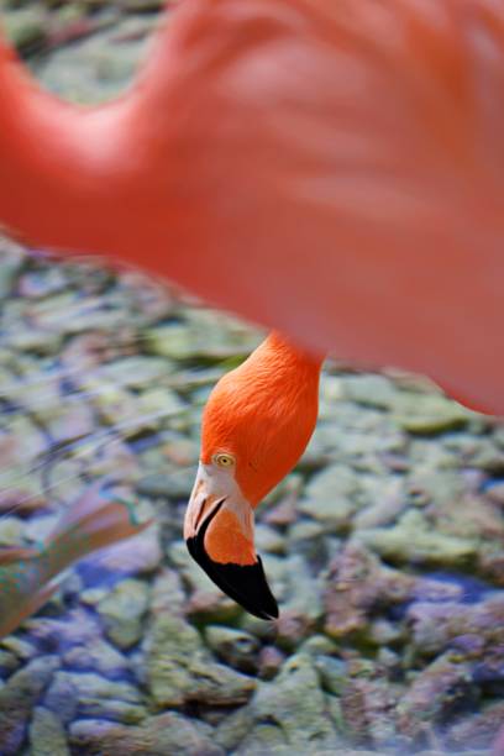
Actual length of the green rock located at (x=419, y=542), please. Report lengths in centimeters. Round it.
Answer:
close to 9 centimeters
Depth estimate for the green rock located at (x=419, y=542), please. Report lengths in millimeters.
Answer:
Roughly 1379 millimeters from the viewpoint.
